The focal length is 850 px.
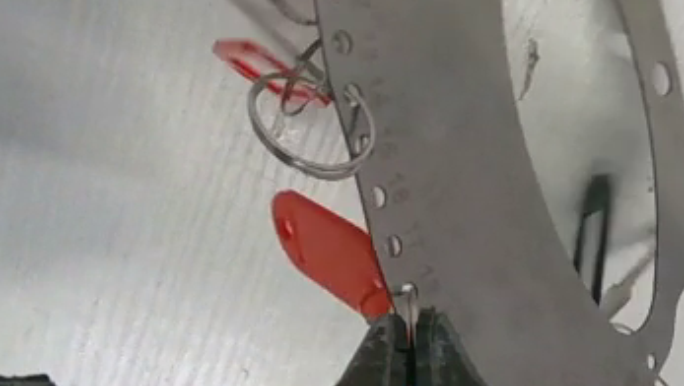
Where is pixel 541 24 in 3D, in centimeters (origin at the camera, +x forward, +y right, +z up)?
(22.9, 5.4, 4.6)

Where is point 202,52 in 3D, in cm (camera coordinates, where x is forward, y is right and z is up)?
(23.0, -3.6, 3.7)

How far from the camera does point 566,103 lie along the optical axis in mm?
239

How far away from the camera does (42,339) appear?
0.886ft

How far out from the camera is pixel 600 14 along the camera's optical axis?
228 millimetres

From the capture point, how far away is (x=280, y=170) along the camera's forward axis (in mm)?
246

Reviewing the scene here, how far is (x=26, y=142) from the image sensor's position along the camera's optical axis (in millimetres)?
241

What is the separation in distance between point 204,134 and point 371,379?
14.5cm

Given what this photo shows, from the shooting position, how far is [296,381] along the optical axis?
0.921 feet

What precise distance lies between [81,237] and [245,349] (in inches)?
2.42

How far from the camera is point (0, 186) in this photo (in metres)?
0.246

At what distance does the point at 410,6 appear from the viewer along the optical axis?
0.205 metres

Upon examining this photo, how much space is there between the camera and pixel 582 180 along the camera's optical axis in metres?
0.251

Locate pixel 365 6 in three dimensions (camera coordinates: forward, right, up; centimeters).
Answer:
(19.8, 0.6, 4.3)
